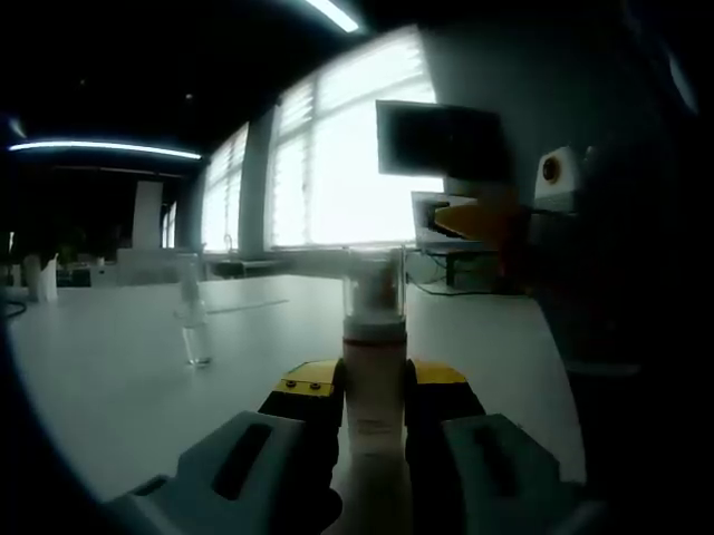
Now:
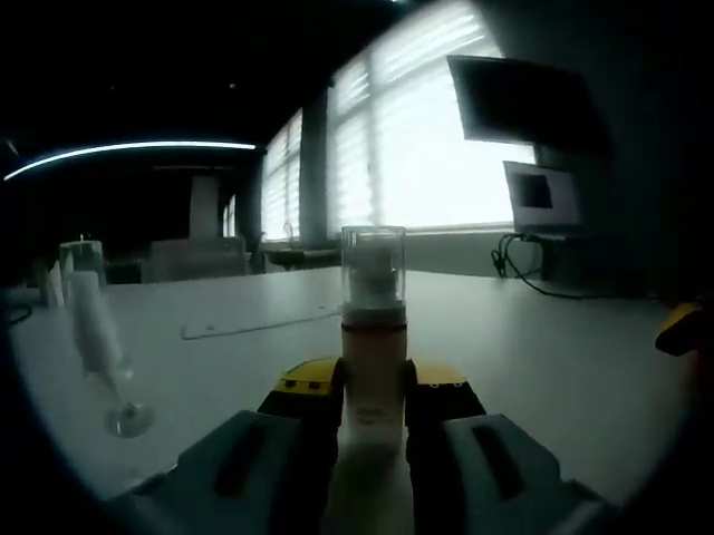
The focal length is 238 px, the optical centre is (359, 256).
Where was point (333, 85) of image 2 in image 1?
[279, 104]
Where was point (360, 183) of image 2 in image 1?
[295, 201]
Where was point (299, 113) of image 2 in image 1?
[245, 127]
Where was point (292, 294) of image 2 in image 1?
[241, 294]
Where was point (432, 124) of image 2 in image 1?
[362, 151]
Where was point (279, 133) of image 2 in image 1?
[223, 145]
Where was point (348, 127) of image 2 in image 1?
[289, 146]
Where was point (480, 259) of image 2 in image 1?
hidden
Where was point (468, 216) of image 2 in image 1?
[386, 234]
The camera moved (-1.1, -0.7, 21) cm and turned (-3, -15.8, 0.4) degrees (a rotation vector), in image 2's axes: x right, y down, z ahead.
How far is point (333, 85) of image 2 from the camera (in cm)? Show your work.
Match in image 1: (279, 104)
Lens distortion: too large to triangulate
Estimated depth ≈ 213.2 cm
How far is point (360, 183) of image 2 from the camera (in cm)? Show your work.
Match in image 1: (295, 201)
Lens distortion: small
Without the rotation = (295, 201) rotated by (3, 15.8, -0.4) degrees = (361, 190)
Shift in y = 190 − 183 = 7 px, too small to triangulate
Estimated depth ≈ 186.1 cm
